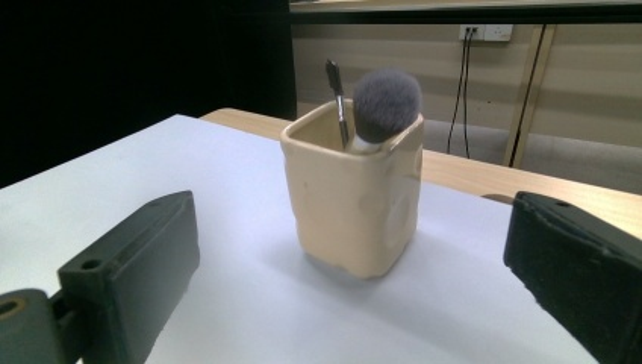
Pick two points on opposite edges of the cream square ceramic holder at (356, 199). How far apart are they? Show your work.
True size ~ 9.5 cm
Edges: (288, 186), (418, 193)
Size in the image = sqrt((418 - 288)**2 + (193 - 186)**2) = 130 px
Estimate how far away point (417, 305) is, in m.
0.23
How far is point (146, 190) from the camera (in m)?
0.39
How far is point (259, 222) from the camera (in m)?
0.32
